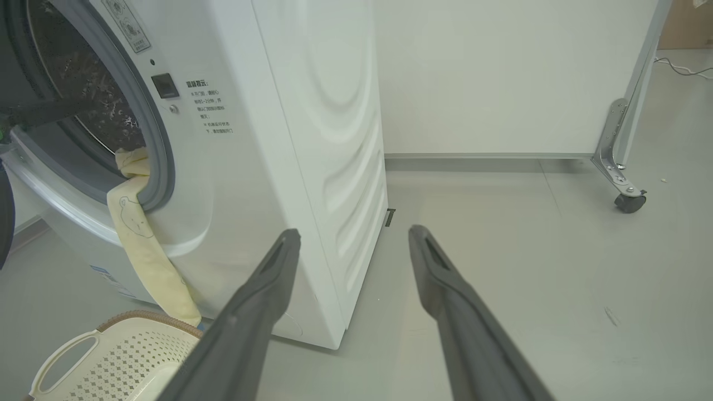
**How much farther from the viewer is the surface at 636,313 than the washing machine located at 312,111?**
Estimated 6.0 inches.

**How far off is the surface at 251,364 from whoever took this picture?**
Close to 2.7 inches.

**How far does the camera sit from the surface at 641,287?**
It's roughly 20.8 inches from the lens.

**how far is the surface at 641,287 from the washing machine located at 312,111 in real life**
Approximately 28.0 inches.

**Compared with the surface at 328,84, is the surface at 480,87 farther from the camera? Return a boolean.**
True

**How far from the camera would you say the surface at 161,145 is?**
That's 12.2 inches.

